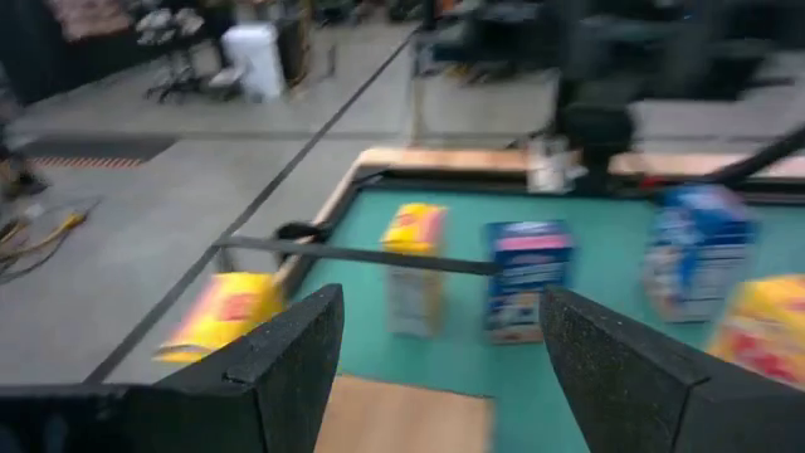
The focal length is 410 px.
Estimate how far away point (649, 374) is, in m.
0.065
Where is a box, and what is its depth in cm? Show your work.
Location: (530, 244)
Edge pixels: (490, 281), (567, 283)
Apparent size = sqrt((567 - 490)**2 + (283 - 281)**2) = 77 px
True size ~ 6.8 cm
Distance = focal length * true size / apparent size = 410 * 6.8 / 77 = 36.2 cm
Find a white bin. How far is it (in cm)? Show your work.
Location: (249, 39)
Edge pixels: (236, 65), (278, 58)
Apparent size = sqrt((278 - 236)**2 + (65 - 58)**2) = 43 px
True size ~ 41.6 cm
Distance = focal length * true size / apparent size = 410 * 41.6 / 43 = 396.7 cm
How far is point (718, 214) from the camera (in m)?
0.349
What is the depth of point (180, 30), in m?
3.990
